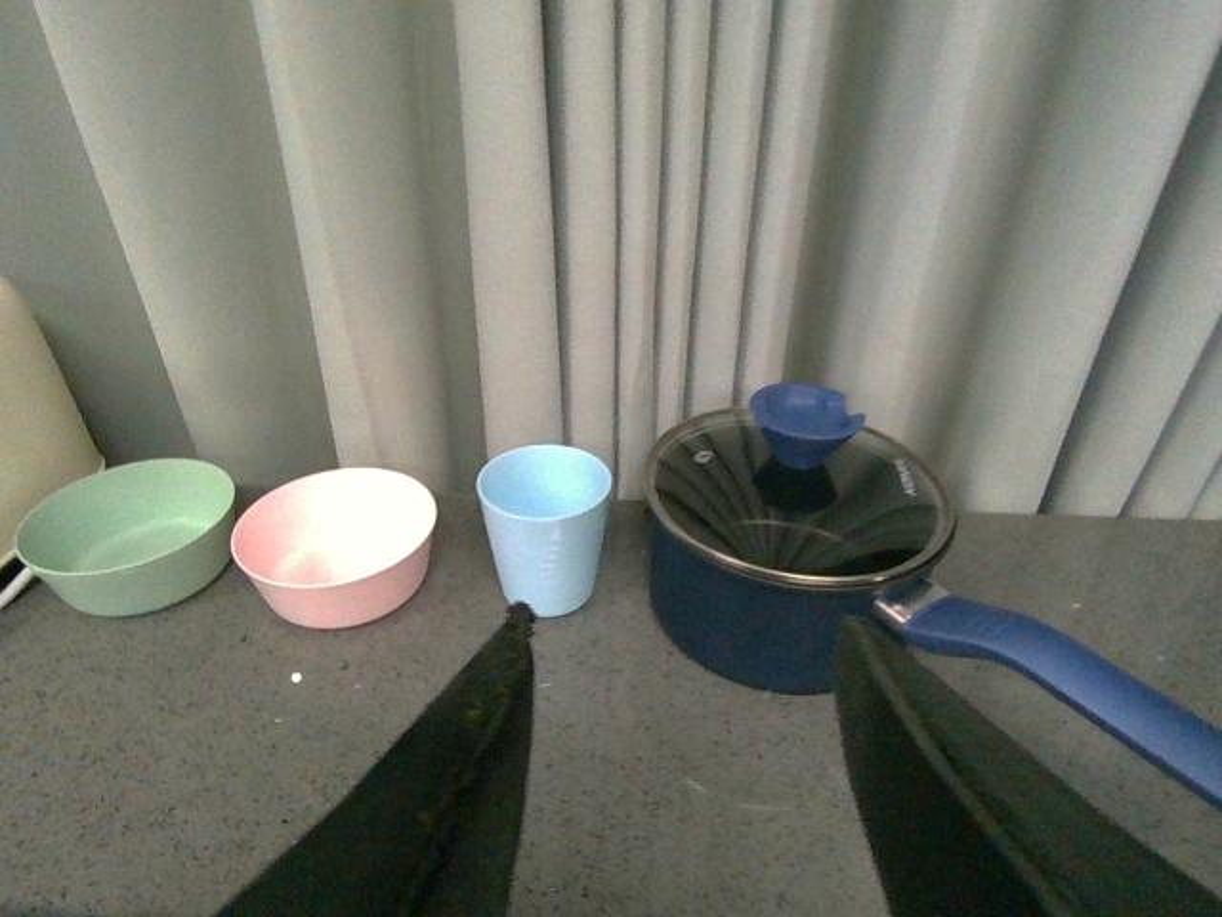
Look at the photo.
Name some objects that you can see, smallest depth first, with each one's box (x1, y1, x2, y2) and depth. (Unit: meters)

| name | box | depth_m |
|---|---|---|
| light blue cup | [477, 445, 613, 617] | 0.482 |
| cream kettle | [0, 277, 105, 608] | 0.485 |
| pink bowl | [231, 468, 437, 629] | 0.506 |
| green bowl | [15, 458, 235, 617] | 0.514 |

